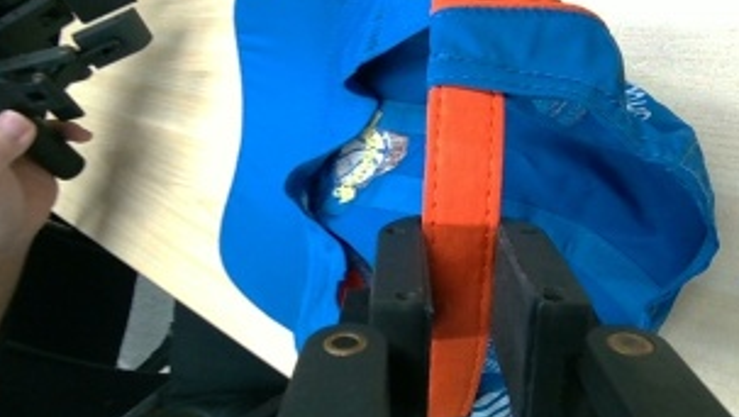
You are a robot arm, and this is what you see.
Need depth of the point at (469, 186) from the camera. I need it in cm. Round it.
10 centimeters
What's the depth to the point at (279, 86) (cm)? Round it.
28 centimeters
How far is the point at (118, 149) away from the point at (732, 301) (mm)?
424 millimeters
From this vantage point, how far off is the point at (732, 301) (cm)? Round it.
15 centimeters
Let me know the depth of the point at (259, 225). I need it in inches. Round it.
11 inches
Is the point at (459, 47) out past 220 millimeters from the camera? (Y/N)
N
